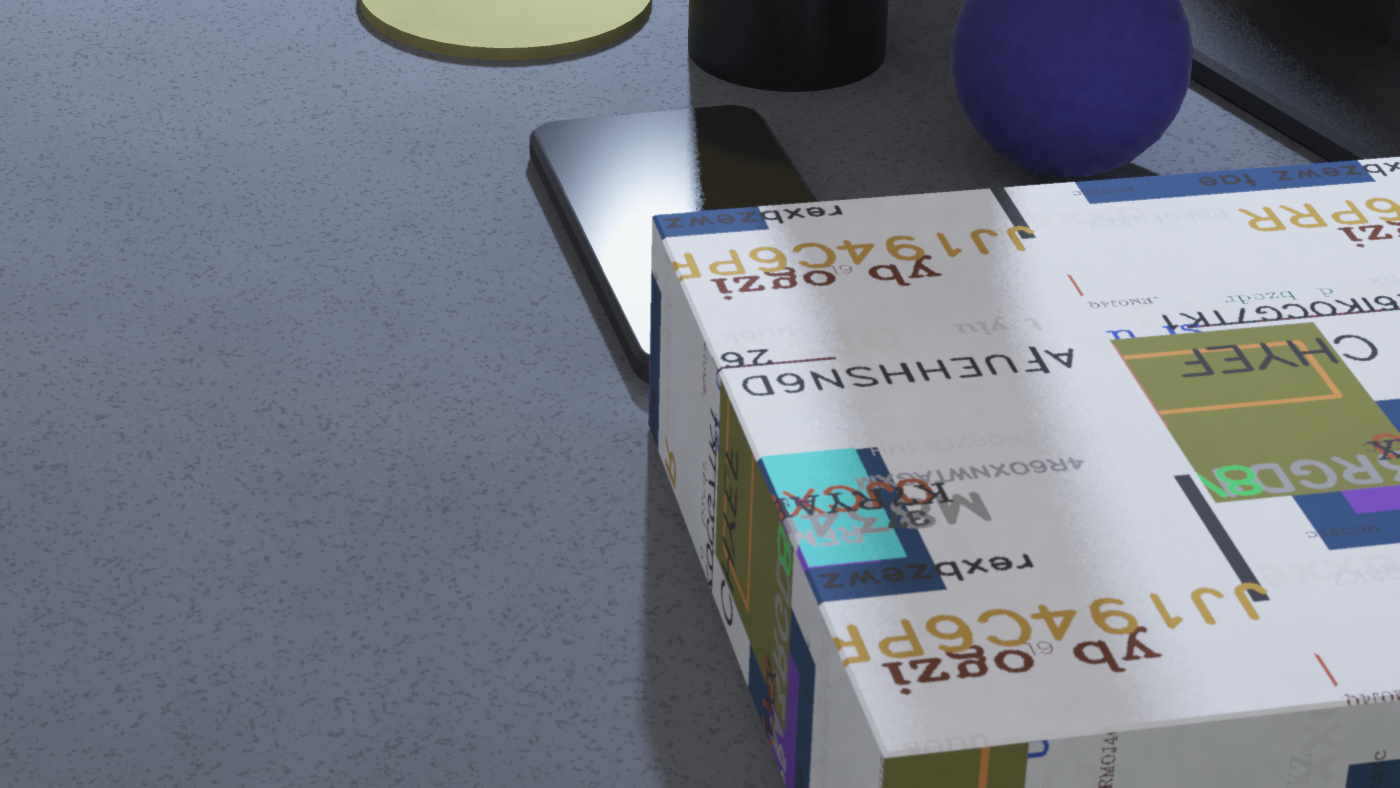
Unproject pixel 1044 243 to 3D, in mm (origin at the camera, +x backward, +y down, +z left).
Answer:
(-716, -35, -79)

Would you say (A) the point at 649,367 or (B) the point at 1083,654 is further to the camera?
(A) the point at 649,367

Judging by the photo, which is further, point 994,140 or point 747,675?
point 994,140

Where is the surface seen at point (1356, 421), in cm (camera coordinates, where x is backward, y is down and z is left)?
(-65.1, 0.6, -13.7)

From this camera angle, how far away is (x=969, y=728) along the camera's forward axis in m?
0.556

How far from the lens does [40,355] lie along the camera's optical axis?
2.549 feet

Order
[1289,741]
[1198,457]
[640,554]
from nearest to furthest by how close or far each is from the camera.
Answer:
1. [1289,741]
2. [1198,457]
3. [640,554]

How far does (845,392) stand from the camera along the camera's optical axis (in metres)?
0.656

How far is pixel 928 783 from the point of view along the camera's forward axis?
554 mm

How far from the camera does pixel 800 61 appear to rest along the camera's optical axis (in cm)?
91.5

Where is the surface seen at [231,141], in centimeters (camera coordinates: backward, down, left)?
(-88.3, -7.1, 13.3)

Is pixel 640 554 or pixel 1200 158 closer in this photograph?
pixel 640 554

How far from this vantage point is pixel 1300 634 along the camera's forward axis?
58.3cm

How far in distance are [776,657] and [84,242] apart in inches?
11.13

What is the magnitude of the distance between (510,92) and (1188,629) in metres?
0.386

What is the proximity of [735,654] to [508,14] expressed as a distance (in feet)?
1.099

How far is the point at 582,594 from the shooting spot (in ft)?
2.271

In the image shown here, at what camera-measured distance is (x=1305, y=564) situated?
604 mm

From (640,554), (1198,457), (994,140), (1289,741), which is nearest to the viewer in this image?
(1289,741)

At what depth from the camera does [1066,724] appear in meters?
0.558

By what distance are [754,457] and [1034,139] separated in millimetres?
240

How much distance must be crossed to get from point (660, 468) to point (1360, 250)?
170 mm

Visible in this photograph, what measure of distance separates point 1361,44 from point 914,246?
27.6 centimetres
